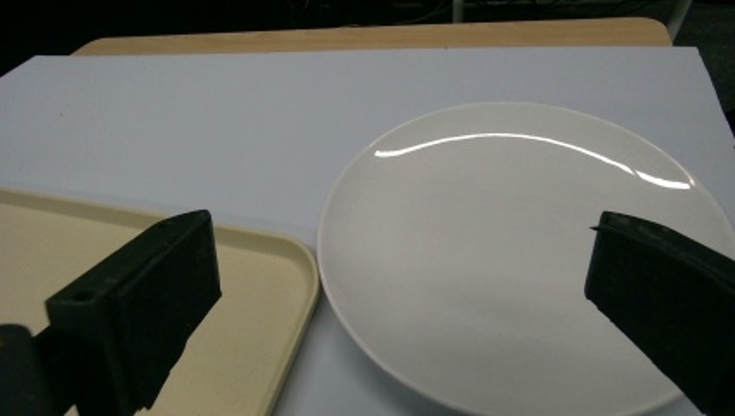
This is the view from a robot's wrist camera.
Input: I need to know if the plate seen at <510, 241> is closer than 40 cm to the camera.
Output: Yes
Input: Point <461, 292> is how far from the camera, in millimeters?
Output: I'd estimate 190 mm.
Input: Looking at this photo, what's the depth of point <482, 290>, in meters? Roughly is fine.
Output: That's 0.19 m.
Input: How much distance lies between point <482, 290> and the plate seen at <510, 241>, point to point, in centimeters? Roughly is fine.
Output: Just about 3 cm.
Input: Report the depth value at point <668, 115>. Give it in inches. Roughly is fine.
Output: It's roughly 10 in from the lens.
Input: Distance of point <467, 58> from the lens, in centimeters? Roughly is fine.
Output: Its depth is about 34 cm.
